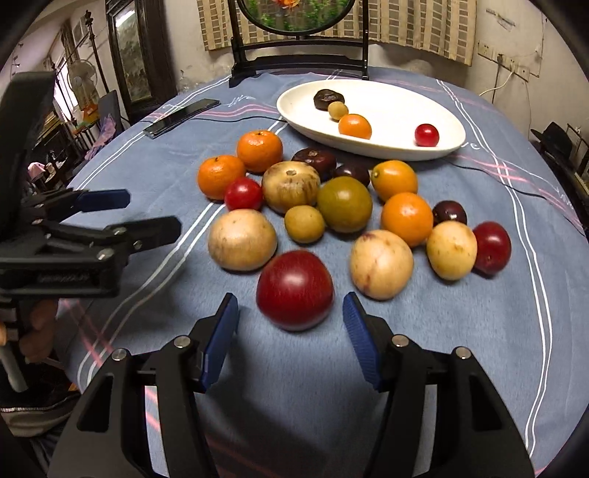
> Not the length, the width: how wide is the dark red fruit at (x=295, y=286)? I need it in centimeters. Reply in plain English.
3.8 cm, roughly.
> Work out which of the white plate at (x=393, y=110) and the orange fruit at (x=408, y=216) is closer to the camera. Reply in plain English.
The orange fruit is closest.
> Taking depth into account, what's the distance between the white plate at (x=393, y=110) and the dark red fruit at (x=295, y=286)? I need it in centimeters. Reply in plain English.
Roughly 32.9 cm in a straight line.
